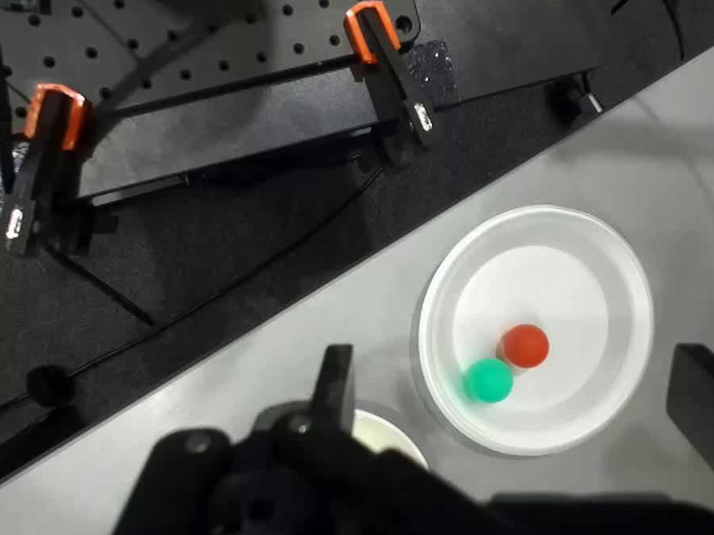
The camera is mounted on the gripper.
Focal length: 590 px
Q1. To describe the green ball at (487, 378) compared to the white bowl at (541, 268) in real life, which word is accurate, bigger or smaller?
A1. smaller

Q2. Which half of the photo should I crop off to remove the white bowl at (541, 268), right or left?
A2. right

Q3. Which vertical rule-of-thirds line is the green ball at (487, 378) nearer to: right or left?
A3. right

